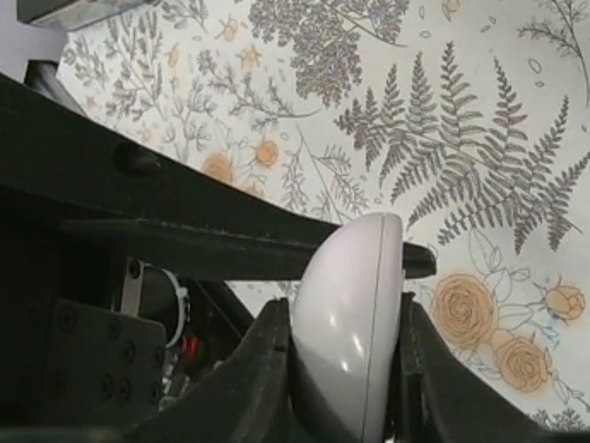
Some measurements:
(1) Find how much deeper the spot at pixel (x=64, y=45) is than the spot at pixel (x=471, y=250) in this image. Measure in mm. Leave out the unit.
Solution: 339
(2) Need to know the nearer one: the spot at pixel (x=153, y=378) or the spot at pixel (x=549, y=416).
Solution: spot at pixel (x=153, y=378)
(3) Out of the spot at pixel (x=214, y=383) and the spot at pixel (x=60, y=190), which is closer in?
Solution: spot at pixel (x=214, y=383)
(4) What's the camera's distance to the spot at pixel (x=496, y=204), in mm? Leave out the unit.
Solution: 329
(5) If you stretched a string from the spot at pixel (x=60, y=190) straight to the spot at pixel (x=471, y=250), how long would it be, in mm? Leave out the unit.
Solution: 247
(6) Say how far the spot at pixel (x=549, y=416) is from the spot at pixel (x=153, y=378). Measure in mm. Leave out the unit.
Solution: 207
